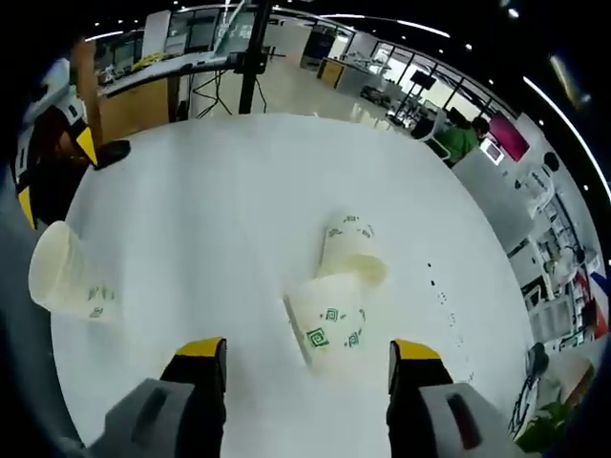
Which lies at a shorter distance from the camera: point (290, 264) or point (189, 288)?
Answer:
Point (189, 288)
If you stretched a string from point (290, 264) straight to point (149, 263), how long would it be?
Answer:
173 mm
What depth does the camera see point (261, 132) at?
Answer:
376 mm
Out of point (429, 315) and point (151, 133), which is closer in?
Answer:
Point (429, 315)
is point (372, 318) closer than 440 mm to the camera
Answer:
Yes
